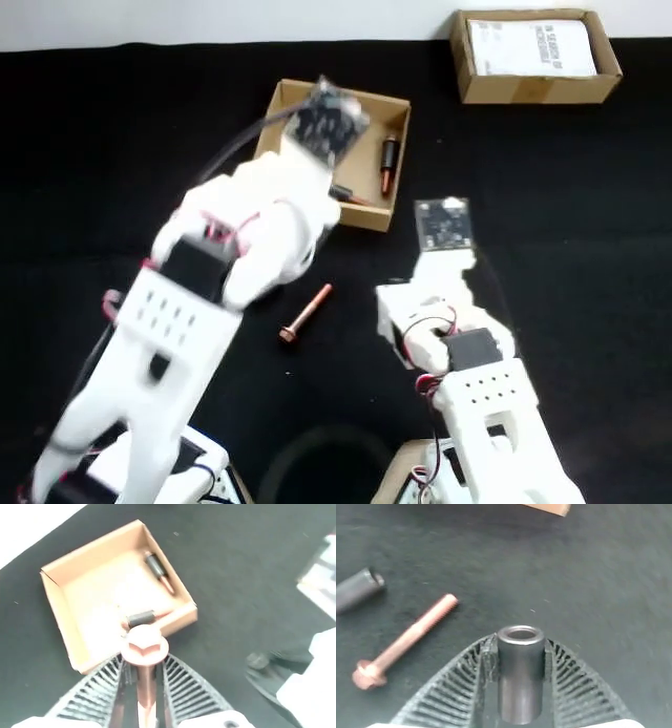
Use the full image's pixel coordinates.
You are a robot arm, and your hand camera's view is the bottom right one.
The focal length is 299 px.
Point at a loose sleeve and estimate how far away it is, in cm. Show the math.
Pixel: (352, 591)
Endpoints: (345, 579), (358, 603)
Size in the image = √((358 - 345)² + (603 - 579)²) = 27 px
True size ≈ 1.8 cm
Depth = focal length · true size / size in the image = 299 · 1.8 / 27 = 19.9 cm
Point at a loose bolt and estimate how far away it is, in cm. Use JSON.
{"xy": [405, 640], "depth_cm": 19.4}
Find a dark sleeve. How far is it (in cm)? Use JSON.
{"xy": [520, 673], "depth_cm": 11.9}
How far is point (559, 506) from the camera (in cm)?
19.6
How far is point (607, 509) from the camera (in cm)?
20.5
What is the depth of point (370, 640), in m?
0.210
